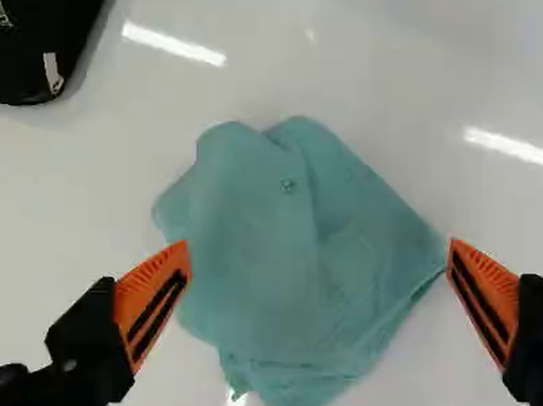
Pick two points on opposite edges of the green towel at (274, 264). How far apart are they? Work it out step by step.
Physical size ~ 18.4 cm
Edge pixels: (202, 337), (368, 169)
Size in pixels = sqrt((368 - 202)**2 + (337 - 169)**2) = 236 px
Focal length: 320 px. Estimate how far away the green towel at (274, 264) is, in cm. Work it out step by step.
Depth = focal length * physical size / size in pixels = 320 * 18.4 / 236 = 24.9 cm
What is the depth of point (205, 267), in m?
0.232
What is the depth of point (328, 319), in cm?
24.2
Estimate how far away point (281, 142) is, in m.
0.271
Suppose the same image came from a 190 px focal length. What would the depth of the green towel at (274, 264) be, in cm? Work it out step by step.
Depth = focal length * physical size / size in pixels = 190 * 18.4 / 236 = 14.8 cm
